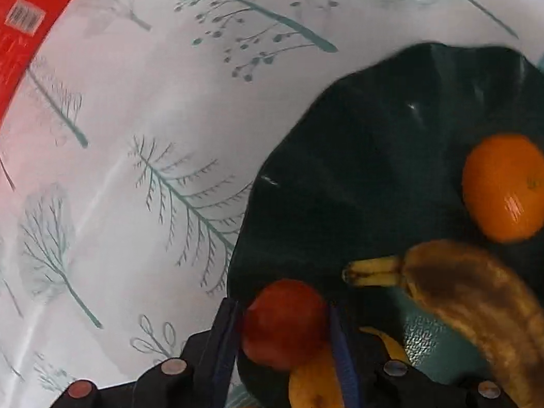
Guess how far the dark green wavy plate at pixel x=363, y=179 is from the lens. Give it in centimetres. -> about 13.7 cm
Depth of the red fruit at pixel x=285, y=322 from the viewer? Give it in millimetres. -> about 111 mm
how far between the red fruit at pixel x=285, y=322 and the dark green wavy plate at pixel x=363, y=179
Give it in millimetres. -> about 70 mm
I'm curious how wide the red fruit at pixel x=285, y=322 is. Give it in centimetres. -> about 3.1 cm
